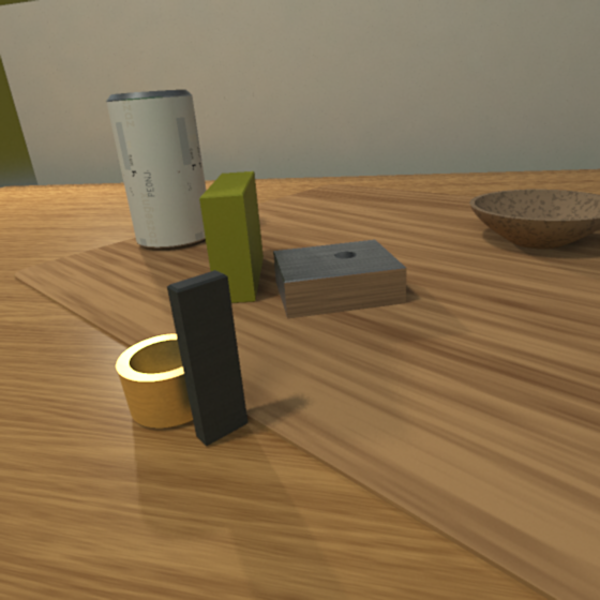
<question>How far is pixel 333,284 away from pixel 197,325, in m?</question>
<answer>0.116</answer>
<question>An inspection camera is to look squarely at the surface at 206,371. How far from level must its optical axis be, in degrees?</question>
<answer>0</answer>
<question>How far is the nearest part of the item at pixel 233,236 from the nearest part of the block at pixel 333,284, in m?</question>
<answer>0.011</answer>
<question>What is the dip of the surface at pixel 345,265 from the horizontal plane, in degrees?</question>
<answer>0</answer>
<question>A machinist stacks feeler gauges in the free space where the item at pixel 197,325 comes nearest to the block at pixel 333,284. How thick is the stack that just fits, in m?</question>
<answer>0.083</answer>
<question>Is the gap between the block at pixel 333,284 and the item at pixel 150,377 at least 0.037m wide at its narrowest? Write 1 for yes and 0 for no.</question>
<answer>1</answer>
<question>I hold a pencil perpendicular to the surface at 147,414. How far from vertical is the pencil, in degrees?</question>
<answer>88</answer>
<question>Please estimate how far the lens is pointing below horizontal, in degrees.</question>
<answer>24</answer>
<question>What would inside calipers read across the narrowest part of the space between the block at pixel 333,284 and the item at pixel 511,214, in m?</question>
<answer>0.083</answer>
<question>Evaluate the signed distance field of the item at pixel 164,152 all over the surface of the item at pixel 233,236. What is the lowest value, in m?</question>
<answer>0.055</answer>
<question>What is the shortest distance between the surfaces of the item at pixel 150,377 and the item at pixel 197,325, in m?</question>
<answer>0.008</answer>
